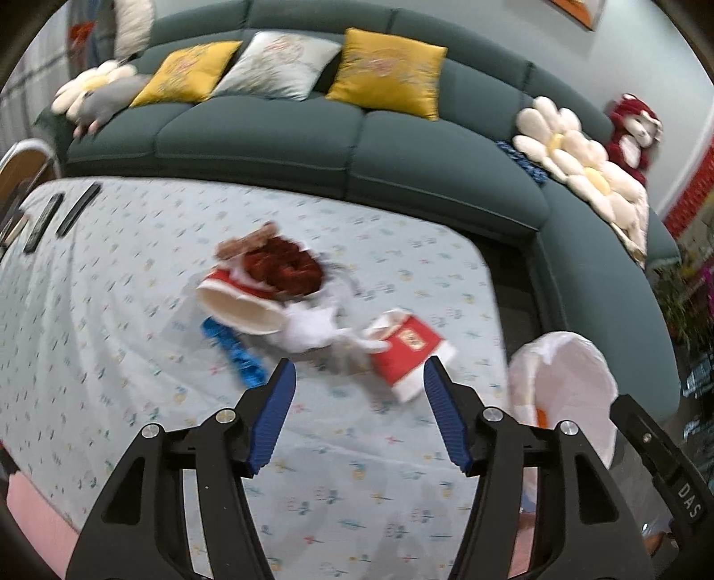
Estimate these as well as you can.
Compare the depth of pixel column 457, row 132 and pixel column 176, row 123; which is closer to the camera?
1: pixel column 176, row 123
2: pixel column 457, row 132
Answer: 1
How do pixel column 179, row 118 and pixel column 458, row 293 compare, which is closer to the camera?
1: pixel column 179, row 118
2: pixel column 458, row 293
Answer: 2
Pixel column 349, row 143 — depth?
1: 547.5 cm
2: 73.5 cm
3: 280.3 cm
4: 143.5 cm
Answer: 2
how far apart pixel column 458, row 293 and pixel column 179, row 118
1: 52.3 cm
2: 107.4 cm
Answer: 2
What is the depth value of pixel column 547, row 345?
1: 51.7 cm
2: 18.9 cm
3: 31.2 cm
Answer: 3
